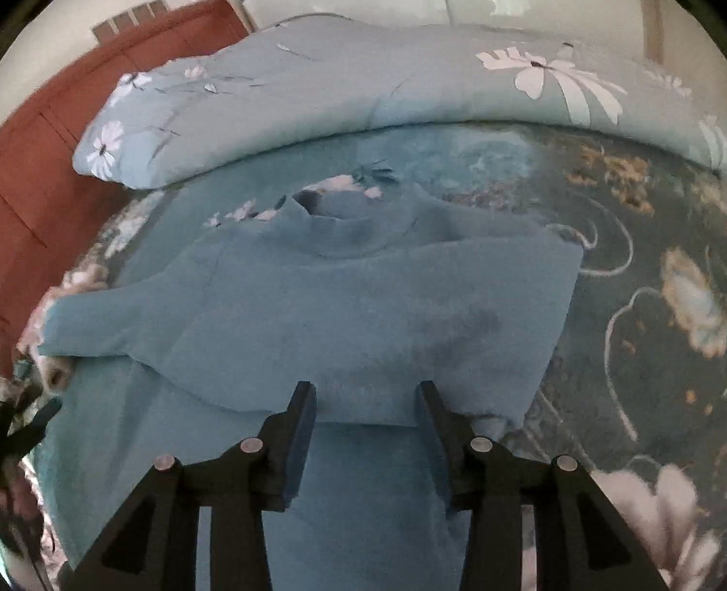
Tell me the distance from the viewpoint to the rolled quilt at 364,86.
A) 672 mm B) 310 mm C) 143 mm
B

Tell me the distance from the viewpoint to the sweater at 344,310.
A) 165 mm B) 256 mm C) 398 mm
A

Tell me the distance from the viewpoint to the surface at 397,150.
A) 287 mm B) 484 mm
A

